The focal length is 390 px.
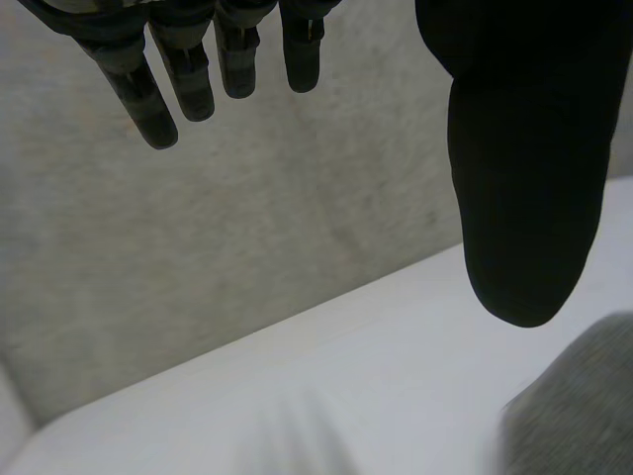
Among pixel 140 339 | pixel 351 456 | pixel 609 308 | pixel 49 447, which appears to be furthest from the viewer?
pixel 140 339

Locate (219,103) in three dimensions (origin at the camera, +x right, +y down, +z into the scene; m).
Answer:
(-0.165, -0.231, 0.650)

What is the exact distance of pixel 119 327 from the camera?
2.123 ft

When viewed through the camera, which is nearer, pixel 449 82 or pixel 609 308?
pixel 609 308

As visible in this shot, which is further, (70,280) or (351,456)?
(70,280)

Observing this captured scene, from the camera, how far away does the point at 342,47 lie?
0.691 m

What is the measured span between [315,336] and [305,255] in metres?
0.175

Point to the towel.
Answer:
(584, 406)

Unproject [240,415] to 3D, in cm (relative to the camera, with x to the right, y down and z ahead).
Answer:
(-8.7, 19.9, 44.1)

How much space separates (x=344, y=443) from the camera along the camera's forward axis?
13.27 inches

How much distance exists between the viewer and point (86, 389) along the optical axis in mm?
644

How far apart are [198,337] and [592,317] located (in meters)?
0.575

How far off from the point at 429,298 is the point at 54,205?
1.961ft

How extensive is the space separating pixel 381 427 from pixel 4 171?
0.648 meters

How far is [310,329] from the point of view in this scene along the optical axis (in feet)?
2.034

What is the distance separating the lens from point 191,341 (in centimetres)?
67.7

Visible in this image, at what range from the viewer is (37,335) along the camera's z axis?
2.032 ft

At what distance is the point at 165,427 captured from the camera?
47.1cm
